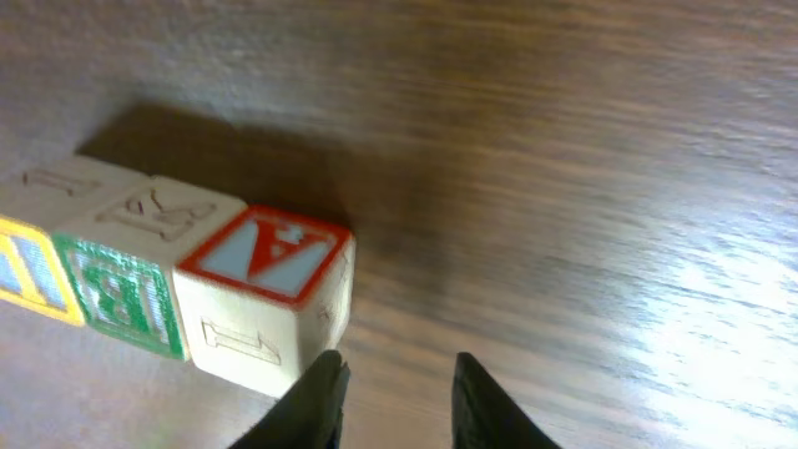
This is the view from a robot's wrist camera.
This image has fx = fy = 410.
**What's the along-axis gap between the gripper tips and the yellow block at (34,284)?**
10 mm

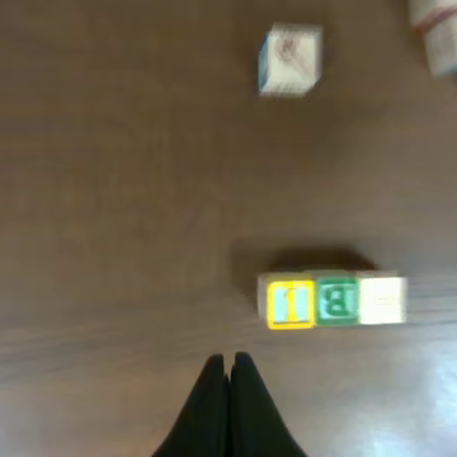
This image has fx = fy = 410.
**What's the along-axis gap between the gripper tips and the green-faced block?
A: 69 mm
B: 145 mm**
B: 145 mm

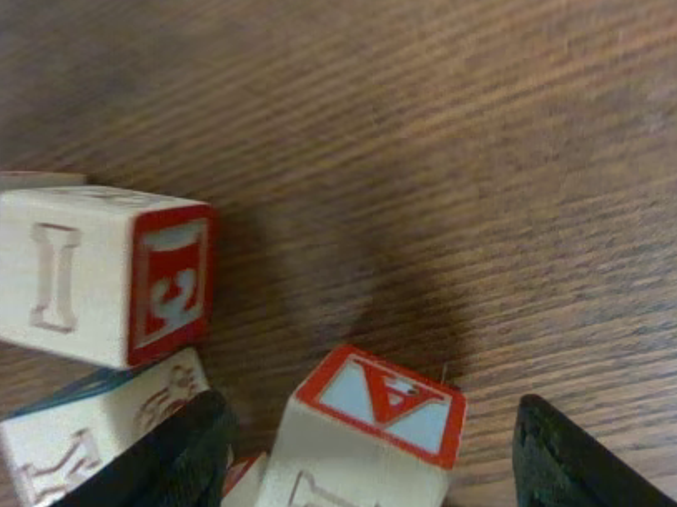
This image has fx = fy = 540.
**What's the along-axis gap between the gripper tips and the block at (103,285)?**
12 mm

